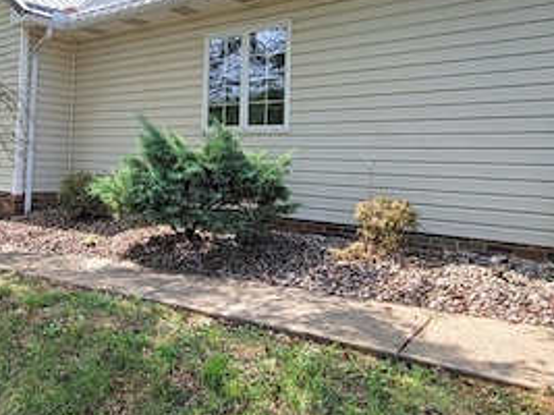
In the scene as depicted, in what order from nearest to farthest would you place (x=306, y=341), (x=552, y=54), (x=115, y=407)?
(x=115, y=407) < (x=306, y=341) < (x=552, y=54)

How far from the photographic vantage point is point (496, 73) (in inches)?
242

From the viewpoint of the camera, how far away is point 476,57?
6214mm

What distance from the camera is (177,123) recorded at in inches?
332

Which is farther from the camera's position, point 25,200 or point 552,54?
point 25,200

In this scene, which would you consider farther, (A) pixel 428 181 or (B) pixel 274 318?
(A) pixel 428 181

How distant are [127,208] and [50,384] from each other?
2960mm

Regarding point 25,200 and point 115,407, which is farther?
point 25,200

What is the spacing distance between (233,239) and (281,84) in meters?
2.24

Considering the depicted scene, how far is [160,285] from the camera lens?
518 cm

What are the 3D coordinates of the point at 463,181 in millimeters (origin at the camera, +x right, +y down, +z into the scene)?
(1843, -329, 6371)

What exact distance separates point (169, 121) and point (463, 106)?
4202mm

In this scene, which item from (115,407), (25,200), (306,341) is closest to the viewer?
(115,407)

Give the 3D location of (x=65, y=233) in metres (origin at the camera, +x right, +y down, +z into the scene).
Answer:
(-3.00, 0.37, 7.58)

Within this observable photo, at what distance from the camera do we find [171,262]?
605cm

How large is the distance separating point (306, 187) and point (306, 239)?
74cm

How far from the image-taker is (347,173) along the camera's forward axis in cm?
707

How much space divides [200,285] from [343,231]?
2428 mm

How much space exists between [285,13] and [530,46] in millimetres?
2866

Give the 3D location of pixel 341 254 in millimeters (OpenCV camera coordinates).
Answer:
(581, 431, 6140)

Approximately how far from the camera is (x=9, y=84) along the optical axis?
9.04 m

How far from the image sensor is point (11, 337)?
397 centimetres

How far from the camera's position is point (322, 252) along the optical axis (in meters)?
6.32
